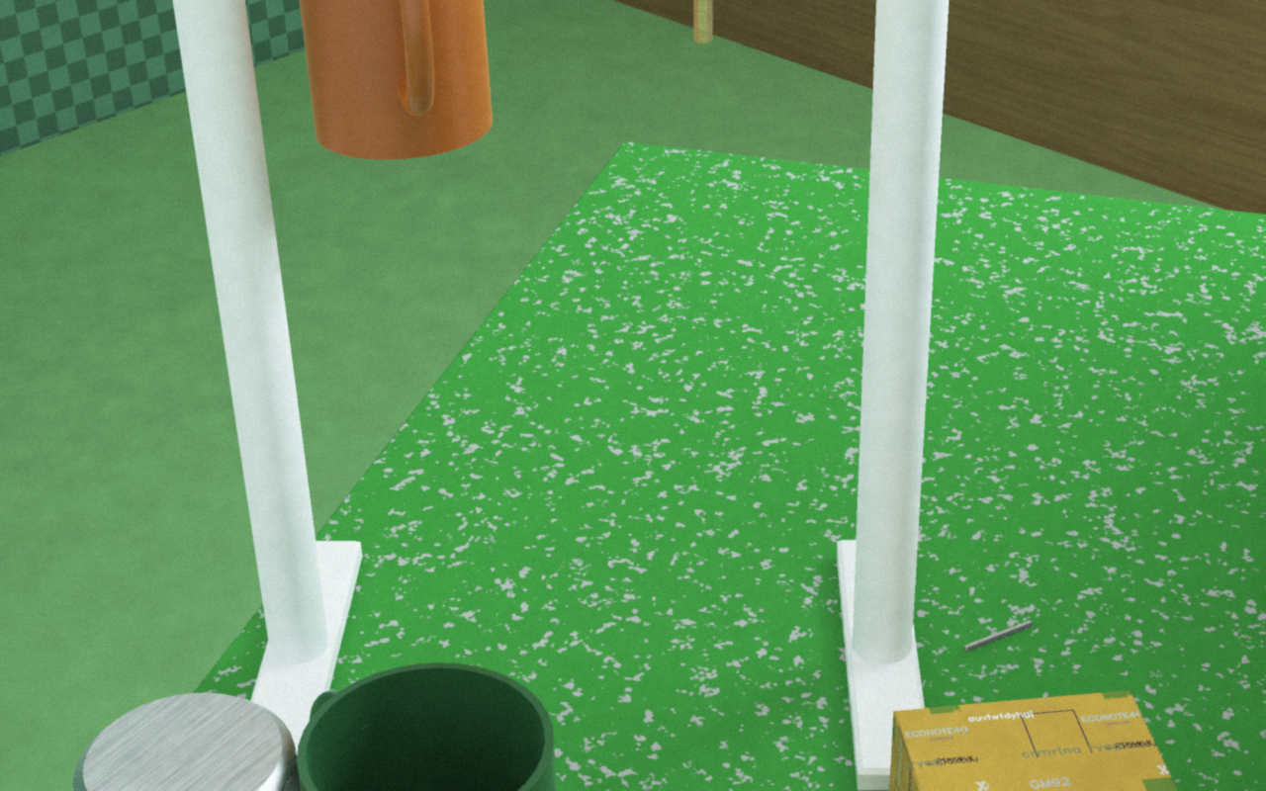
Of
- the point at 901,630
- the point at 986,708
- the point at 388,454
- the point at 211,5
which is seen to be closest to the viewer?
the point at 211,5

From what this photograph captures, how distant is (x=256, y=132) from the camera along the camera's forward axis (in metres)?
0.77

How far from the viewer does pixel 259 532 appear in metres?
0.85

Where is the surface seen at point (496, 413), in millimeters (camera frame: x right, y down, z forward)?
(-72, 10, 1079)

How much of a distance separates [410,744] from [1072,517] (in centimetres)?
38.8

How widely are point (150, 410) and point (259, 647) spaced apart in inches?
75.25

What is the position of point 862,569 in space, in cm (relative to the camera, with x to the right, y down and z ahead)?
(9.6, 7.2, 85.6)

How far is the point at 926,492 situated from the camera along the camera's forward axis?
1007mm

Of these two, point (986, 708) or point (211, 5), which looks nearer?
point (211, 5)

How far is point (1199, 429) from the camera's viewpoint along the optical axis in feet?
3.44

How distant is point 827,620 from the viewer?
922mm

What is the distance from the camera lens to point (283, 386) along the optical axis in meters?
0.82

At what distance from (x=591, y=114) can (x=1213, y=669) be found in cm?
276.8

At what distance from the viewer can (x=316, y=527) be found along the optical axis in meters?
2.52

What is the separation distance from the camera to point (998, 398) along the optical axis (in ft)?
3.54

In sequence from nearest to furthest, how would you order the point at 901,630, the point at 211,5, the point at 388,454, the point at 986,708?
the point at 211,5 < the point at 986,708 < the point at 901,630 < the point at 388,454

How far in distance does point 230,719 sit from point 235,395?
0.16m

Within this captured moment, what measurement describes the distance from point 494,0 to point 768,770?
3363 mm

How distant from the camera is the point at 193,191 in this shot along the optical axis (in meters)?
3.34

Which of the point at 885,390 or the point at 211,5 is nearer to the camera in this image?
the point at 211,5

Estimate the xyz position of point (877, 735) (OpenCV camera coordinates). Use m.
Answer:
(0.100, 0.138, 0.837)

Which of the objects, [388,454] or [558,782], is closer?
[558,782]

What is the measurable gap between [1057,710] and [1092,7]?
8.533ft
